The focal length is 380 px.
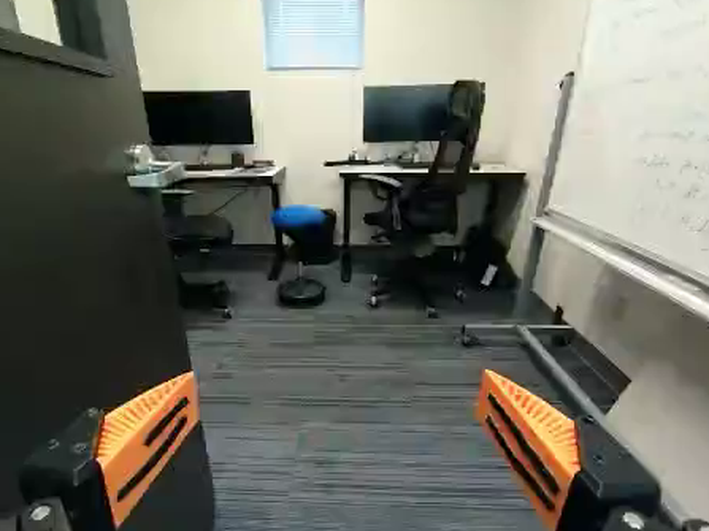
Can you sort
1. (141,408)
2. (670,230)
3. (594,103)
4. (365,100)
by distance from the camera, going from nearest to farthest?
(141,408) → (670,230) → (594,103) → (365,100)

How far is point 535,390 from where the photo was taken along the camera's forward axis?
5.445 feet

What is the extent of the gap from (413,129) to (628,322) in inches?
71.36

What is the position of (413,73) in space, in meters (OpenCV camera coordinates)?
(0.409, -1.365, 2.875)

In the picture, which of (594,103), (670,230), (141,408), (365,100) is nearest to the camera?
(141,408)

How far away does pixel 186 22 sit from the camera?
272.8 cm

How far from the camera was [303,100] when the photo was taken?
114.54 inches

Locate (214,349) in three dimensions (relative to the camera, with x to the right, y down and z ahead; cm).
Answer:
(-73.5, 44.4, 190.5)

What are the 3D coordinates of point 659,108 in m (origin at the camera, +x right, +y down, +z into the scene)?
(0.866, -0.444, 1.169)

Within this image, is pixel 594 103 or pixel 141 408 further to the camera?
pixel 594 103

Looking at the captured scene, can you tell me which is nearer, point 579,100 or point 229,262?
point 579,100

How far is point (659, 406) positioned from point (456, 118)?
153.0cm

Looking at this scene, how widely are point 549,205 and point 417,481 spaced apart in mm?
1276

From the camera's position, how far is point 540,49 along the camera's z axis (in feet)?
8.262

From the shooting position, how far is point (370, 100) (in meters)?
2.695

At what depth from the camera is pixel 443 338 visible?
6.806 ft

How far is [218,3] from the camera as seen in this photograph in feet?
8.860

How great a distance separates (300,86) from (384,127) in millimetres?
712

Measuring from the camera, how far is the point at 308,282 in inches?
100.65

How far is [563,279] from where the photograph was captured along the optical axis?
2.101m

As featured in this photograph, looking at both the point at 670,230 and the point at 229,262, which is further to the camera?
the point at 229,262

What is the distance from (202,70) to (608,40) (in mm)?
2530

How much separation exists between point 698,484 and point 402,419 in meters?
0.882
